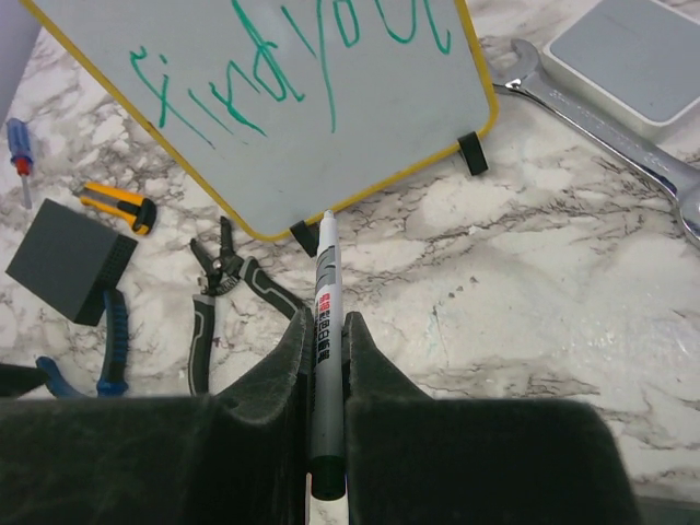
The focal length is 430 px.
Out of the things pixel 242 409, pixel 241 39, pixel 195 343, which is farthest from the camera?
pixel 195 343

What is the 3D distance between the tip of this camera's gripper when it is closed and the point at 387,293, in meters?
0.179

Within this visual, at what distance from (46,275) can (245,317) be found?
0.854 feet

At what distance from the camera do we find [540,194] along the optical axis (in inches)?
11.80

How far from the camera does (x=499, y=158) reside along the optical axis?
32.0 cm

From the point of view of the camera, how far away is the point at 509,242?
0.299m

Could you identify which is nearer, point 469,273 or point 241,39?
point 241,39

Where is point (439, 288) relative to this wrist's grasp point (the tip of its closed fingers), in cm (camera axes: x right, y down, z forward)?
(6.8, -0.3, 16.1)

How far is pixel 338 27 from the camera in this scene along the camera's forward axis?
0.818 ft

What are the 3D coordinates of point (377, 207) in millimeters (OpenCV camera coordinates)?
(20, -47, 349)

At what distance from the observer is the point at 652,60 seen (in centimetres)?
27.3

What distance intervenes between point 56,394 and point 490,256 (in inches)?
16.73

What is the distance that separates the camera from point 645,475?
0.233 metres

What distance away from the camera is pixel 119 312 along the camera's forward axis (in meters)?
0.420

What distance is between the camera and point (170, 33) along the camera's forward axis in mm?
243

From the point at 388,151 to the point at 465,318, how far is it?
13.1 cm

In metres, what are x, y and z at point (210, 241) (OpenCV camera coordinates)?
(-0.138, -0.024, 0.413)

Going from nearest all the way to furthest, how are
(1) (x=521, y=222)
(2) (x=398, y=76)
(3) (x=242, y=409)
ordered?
(3) (x=242, y=409) < (2) (x=398, y=76) < (1) (x=521, y=222)

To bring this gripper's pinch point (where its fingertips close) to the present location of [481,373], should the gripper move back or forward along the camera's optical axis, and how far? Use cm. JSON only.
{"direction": "forward", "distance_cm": 13.3}

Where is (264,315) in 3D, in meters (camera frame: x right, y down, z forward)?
(-0.076, 0.042, 0.363)

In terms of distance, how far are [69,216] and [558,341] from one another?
1.658 ft

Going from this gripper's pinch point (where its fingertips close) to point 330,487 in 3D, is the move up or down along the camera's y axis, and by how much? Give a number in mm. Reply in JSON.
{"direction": "down", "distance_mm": 26}

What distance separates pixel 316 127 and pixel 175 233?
222 mm

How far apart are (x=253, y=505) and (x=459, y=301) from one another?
25.8 cm

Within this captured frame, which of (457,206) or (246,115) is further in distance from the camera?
(457,206)

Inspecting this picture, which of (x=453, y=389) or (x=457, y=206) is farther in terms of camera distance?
(x=457, y=206)

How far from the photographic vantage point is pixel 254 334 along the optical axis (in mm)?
362
